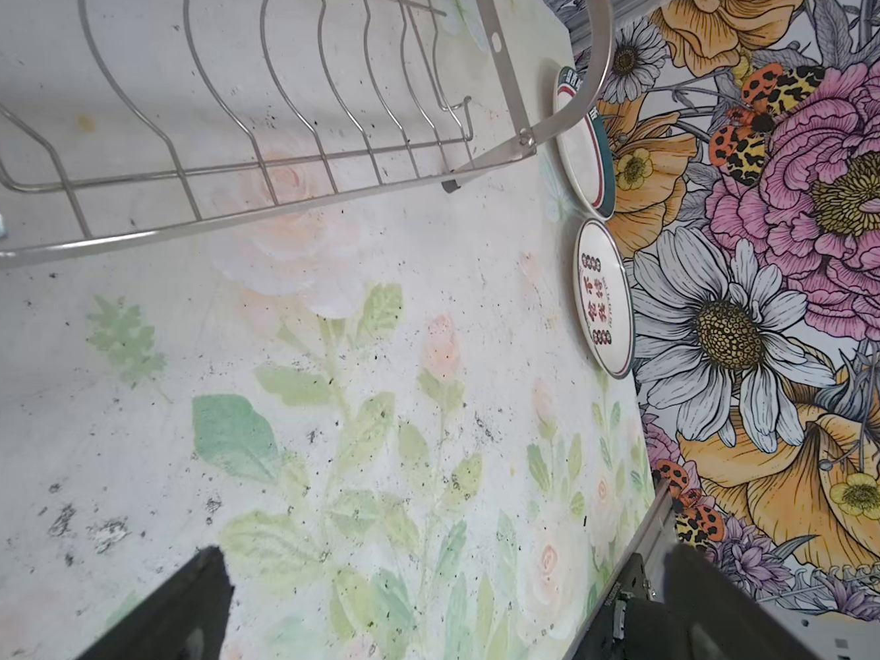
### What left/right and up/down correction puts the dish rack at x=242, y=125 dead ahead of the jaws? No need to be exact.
left: 11 cm, up: 7 cm

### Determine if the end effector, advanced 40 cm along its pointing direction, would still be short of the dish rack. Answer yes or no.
no

